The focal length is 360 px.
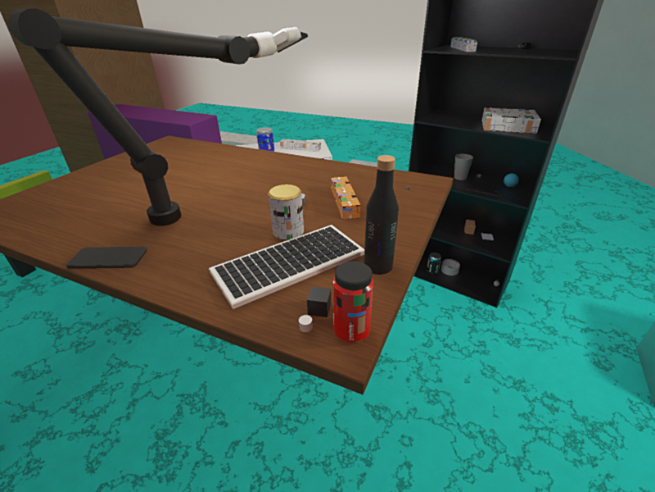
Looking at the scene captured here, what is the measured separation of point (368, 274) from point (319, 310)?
140 mm

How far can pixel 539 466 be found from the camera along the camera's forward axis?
1.299m

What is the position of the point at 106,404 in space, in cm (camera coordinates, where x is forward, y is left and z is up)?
(153.2, 93.4, -67.0)

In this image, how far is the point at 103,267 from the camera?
0.762m

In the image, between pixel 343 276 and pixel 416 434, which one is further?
pixel 416 434

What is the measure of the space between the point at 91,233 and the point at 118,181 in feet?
1.059

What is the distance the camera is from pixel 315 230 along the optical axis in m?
0.847

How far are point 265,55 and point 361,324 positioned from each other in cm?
75.5

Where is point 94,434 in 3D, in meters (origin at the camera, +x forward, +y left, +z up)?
(1.427, 0.918, -0.741)

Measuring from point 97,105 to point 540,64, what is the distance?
1.725 meters

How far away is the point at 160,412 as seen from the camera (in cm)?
149.7

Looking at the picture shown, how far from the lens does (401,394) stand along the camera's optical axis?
1.548 metres

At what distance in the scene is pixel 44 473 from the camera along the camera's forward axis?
4.296 ft

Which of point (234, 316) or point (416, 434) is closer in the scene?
point (234, 316)

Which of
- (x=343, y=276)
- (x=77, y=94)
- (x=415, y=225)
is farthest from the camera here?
(x=415, y=225)

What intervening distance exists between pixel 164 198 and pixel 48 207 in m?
0.392

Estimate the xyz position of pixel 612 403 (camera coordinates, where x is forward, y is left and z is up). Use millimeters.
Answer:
(1496, -1179, -648)

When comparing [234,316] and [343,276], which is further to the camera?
[234,316]

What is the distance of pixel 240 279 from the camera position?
2.291 ft

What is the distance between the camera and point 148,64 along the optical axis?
88.91 inches

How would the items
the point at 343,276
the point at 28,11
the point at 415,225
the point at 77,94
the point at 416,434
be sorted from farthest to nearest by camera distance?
the point at 416,434 > the point at 415,225 > the point at 77,94 > the point at 28,11 > the point at 343,276

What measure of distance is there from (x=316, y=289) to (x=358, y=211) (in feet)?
1.089

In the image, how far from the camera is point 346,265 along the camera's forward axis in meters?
0.549
